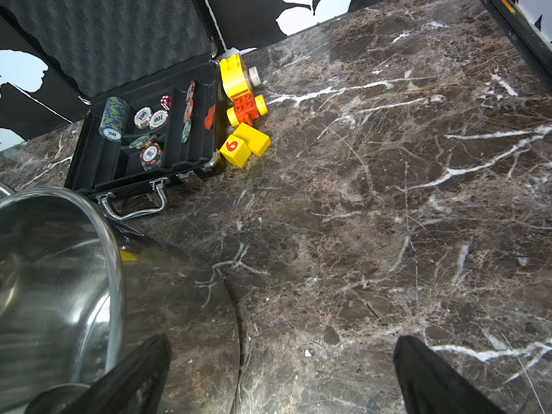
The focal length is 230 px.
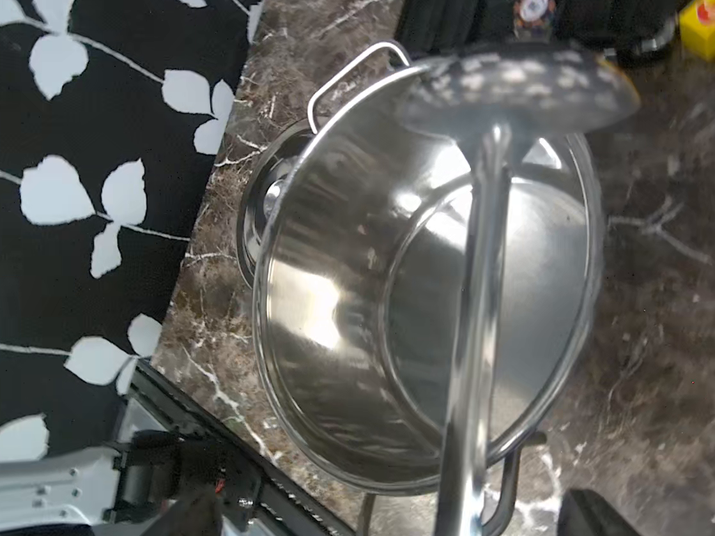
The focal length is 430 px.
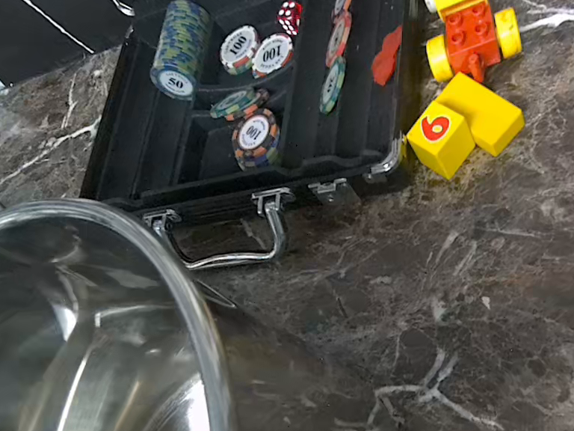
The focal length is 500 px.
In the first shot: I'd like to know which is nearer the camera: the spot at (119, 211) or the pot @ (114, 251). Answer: the pot @ (114, 251)
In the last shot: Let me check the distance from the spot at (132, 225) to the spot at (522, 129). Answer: 237 millimeters
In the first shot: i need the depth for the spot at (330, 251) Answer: 269 millimeters
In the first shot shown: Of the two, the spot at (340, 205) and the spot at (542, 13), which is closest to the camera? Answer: the spot at (340, 205)
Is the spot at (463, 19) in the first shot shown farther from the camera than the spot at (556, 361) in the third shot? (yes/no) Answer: yes
